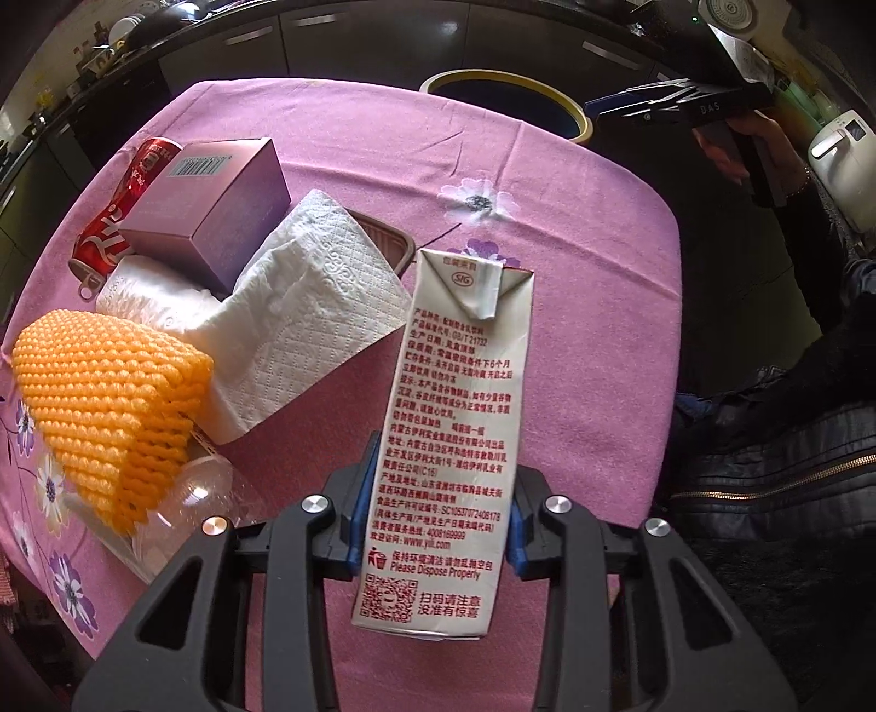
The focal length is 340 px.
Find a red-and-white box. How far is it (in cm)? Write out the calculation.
Location: (442, 493)
Edge pixels: (382, 437), (516, 458)
Size in the image = √((516 - 382)² + (458 - 437)²) = 136 px
Actual size ≈ 3.3 cm
Distance = focal length · actual size / size in the image = 340 · 3.3 / 136 = 8.2 cm
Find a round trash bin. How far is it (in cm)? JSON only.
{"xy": [527, 99], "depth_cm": 38.9}
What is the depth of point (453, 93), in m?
0.373
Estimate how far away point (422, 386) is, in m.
0.083
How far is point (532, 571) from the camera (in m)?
0.064
